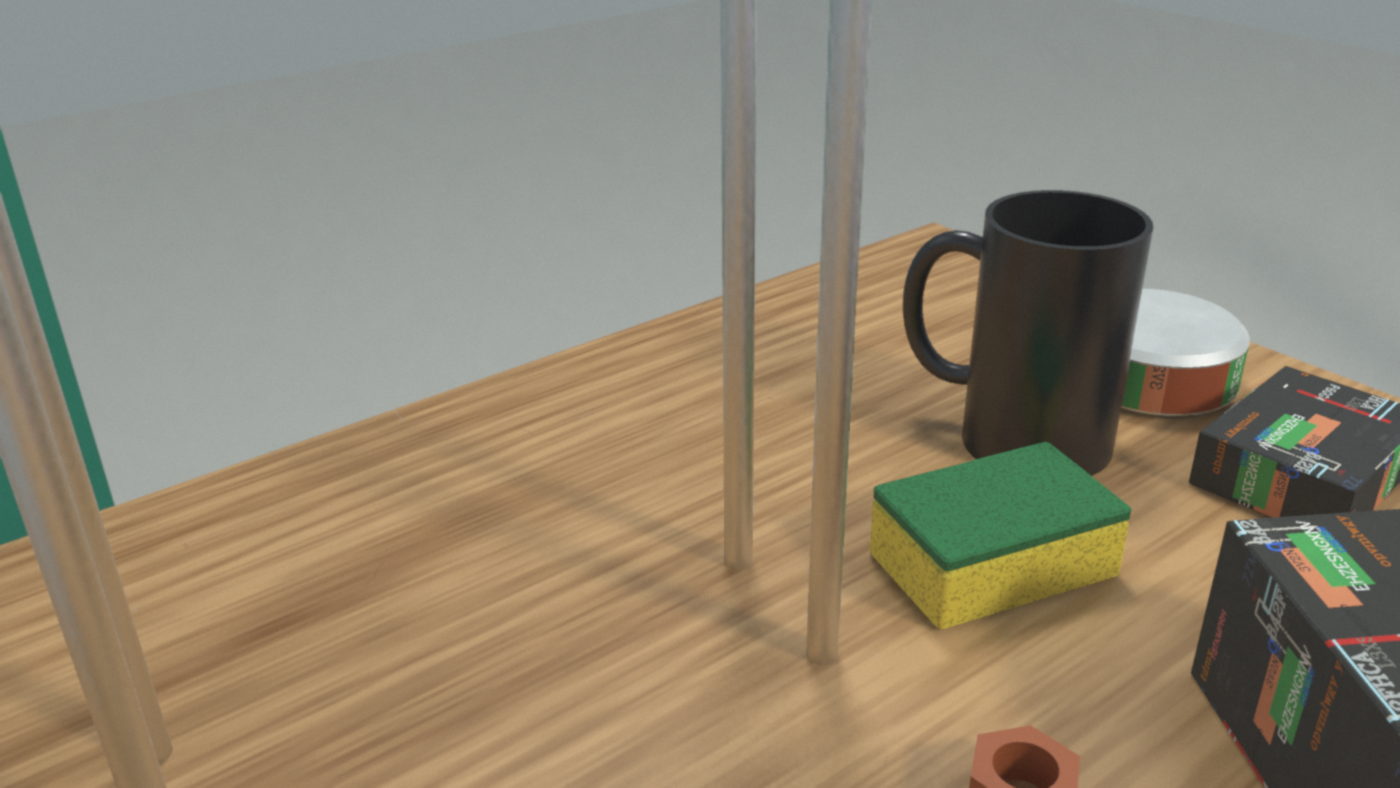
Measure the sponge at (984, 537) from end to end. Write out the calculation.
Physical size ≈ 9.7 cm
Edge pixels: (881, 564), (1123, 502)
Apparent size = √((1123 - 881)² + (564 - 502)²) = 250 px
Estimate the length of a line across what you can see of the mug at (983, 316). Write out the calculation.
Physical size ≈ 10.7 cm
Edge pixels: (902, 302), (1132, 343)
Apparent size = √((1132 - 902)² + (343 - 302)²) = 234 px
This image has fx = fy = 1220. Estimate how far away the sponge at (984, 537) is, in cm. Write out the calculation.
Depth = focal length · physical size / apparent size = 1220 · 9.7 / 250 = 47.3 cm
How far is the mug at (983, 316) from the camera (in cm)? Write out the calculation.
Depth = focal length · physical size / apparent size = 1220 · 10.7 / 234 = 55.8 cm
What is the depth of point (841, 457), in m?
0.41
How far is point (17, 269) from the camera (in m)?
0.33
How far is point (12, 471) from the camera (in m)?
0.29
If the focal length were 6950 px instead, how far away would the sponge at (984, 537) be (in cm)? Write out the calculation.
Depth = focal length · physical size / apparent size = 6950 · 9.7 / 250 = 269.7 cm
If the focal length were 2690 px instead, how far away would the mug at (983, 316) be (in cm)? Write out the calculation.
Depth = focal length · physical size / apparent size = 2690 · 10.7 / 234 = 123.0 cm
